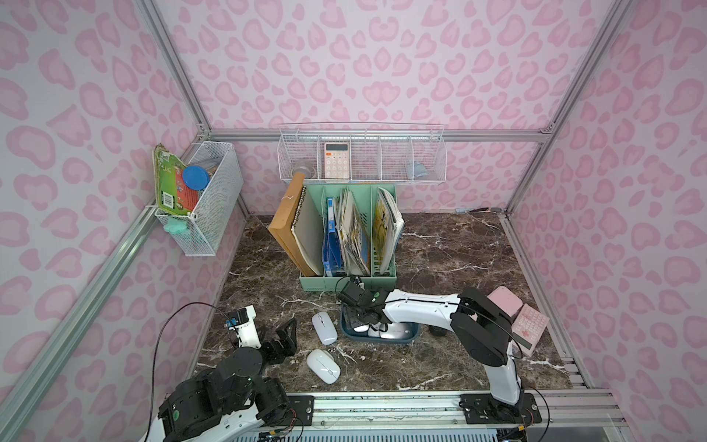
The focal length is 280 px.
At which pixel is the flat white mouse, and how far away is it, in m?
(322, 364), 0.797 m
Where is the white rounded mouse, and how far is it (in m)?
(327, 332), 0.877 m
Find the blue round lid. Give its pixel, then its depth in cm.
(197, 178), 76.0 cm
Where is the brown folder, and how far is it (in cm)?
(280, 227), 73.7 cm
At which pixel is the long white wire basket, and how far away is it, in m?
(352, 152), 1.005 m
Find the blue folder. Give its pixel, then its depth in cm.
(332, 253), 95.2 cm
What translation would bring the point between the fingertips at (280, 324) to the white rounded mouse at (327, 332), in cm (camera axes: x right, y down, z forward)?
9.1, 8.7, 18.8
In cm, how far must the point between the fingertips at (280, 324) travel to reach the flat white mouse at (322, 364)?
20.3
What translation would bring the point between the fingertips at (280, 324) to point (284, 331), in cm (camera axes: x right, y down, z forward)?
3.6, -1.6, -9.6
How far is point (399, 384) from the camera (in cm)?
79.4
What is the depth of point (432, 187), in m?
1.178
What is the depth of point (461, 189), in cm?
118.1
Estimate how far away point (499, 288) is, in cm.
96.2
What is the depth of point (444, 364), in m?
0.826
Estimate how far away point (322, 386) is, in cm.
79.1
